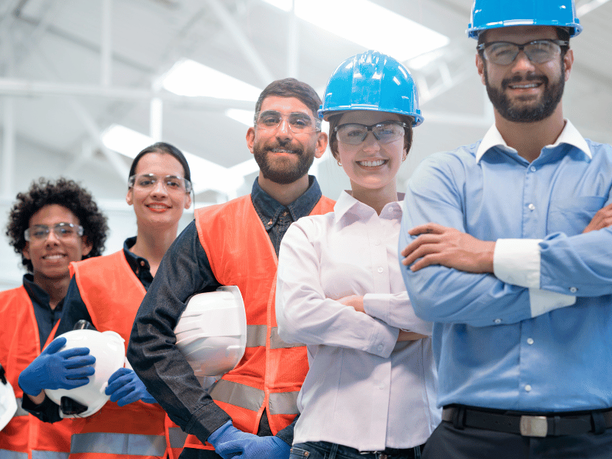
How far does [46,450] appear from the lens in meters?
3.45

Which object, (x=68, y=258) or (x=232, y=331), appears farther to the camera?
(x=68, y=258)

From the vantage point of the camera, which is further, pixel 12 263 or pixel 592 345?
pixel 12 263

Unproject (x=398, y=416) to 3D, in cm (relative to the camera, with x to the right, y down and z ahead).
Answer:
(23, 46, 203)

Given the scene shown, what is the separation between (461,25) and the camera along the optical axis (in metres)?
10.2

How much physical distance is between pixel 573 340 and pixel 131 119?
51.8 feet

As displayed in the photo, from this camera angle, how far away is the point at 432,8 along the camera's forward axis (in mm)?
9952

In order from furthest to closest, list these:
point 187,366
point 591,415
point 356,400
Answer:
1. point 187,366
2. point 356,400
3. point 591,415

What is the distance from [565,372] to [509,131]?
602mm

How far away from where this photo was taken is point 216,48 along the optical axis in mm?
12528

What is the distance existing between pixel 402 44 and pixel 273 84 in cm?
867

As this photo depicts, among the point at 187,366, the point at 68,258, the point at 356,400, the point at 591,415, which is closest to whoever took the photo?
the point at 591,415

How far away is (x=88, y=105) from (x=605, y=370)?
1656 centimetres

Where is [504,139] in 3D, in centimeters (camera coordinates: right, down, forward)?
(48, -22, 202)

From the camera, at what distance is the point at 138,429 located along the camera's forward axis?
3.06 m

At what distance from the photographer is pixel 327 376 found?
211 cm

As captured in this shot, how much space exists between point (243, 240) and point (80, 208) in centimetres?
181

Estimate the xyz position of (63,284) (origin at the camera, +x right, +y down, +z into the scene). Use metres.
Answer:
(-1.10, 0.25, 3.80)

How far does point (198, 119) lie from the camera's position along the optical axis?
14.1 m

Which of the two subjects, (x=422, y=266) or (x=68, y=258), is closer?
(x=422, y=266)

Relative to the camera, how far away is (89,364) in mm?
2947

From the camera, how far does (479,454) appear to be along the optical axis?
1.72 meters

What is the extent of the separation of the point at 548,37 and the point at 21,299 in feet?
8.61
